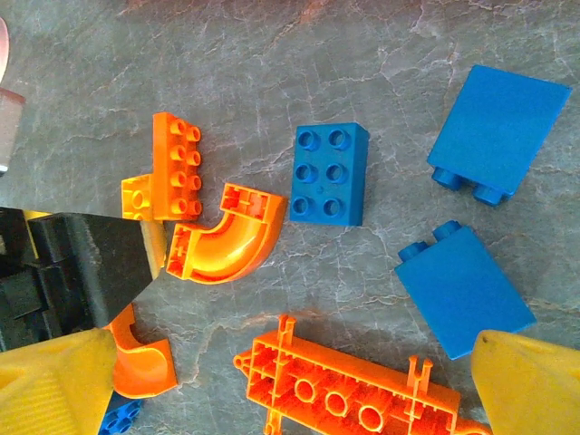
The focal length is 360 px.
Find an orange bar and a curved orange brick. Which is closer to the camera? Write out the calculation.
Orange bar: pixel (337, 393), depth: about 15.7 cm
Curved orange brick: pixel (220, 254), depth: about 20.6 cm
Comparison: 15.7 < 20.6
Answer: orange bar
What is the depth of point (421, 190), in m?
0.165
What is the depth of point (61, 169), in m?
0.322
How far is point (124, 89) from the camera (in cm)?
28.1
